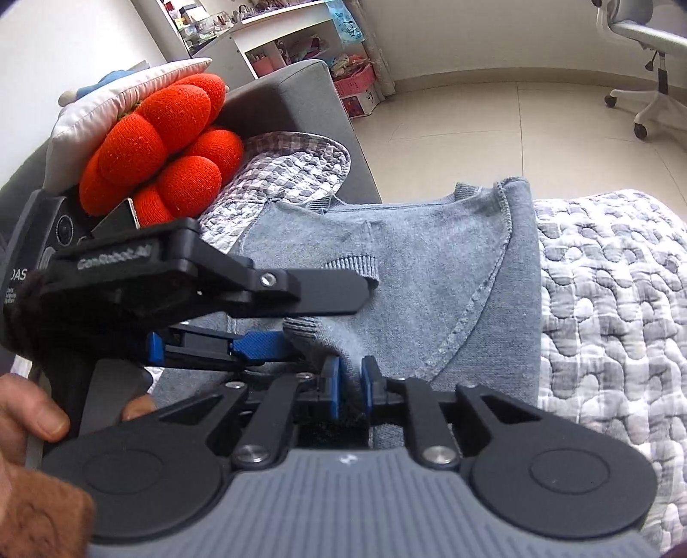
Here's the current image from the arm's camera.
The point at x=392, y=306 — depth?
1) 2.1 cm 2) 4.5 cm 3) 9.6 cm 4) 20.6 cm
4)
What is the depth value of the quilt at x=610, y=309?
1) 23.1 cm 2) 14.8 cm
2)
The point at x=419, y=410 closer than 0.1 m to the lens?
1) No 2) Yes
2)
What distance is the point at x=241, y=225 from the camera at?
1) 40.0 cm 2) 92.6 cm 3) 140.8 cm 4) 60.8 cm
1)
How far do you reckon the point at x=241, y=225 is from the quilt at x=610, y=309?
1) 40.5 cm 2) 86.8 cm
1)
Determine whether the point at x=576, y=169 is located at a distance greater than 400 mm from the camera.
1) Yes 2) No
1)
